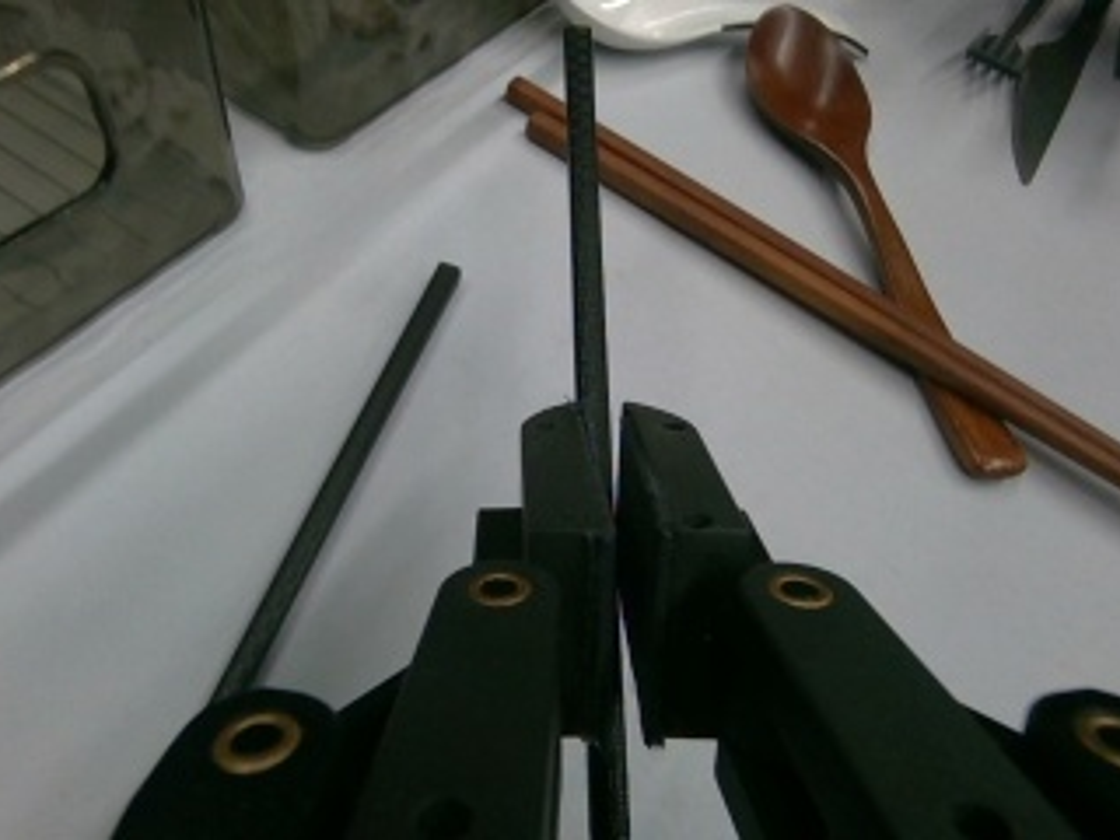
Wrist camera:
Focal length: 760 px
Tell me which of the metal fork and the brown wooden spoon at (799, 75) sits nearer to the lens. the brown wooden spoon
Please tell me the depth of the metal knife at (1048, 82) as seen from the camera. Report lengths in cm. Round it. 30 centimetres
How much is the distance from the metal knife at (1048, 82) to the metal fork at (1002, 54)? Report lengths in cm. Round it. 2 centimetres
